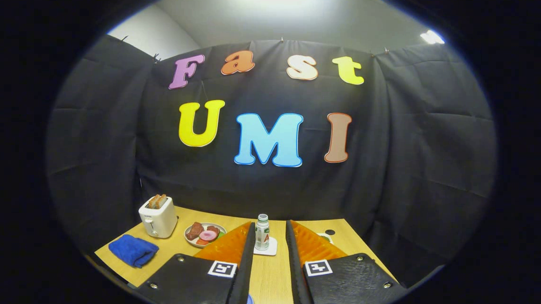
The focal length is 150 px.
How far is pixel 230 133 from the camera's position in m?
0.792

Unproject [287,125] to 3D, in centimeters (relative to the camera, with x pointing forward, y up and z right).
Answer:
(77.1, 15.7, 8.5)

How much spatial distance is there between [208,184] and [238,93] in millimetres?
602

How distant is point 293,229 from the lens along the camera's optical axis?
0.379 feet

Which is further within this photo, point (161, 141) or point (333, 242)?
point (161, 141)

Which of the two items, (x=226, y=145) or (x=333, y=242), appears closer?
(x=333, y=242)

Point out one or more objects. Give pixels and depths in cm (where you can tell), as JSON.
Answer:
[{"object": "blue cloth", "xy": [133, 250]}, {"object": "wooden table", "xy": [269, 279]}, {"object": "plate", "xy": [205, 234], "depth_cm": 55.4}, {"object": "small bottle", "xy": [261, 231], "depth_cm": 50.4}, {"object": "white toaster", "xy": [157, 216], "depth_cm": 46.0}]

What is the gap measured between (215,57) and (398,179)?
136.0 cm

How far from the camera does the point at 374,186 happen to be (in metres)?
0.719

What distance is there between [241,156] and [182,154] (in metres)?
0.368

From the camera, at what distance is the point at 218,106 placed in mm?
786

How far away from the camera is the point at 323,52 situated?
2.437 ft

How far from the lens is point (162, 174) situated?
829 mm

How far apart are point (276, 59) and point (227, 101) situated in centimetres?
40.7

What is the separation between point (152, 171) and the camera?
83.3 centimetres

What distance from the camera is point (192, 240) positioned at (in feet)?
1.665

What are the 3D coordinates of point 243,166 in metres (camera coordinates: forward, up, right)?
(0.797, -0.087, -0.138)

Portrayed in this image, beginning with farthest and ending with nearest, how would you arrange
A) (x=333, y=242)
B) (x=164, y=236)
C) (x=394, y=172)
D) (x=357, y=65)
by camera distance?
(x=357, y=65), (x=394, y=172), (x=333, y=242), (x=164, y=236)
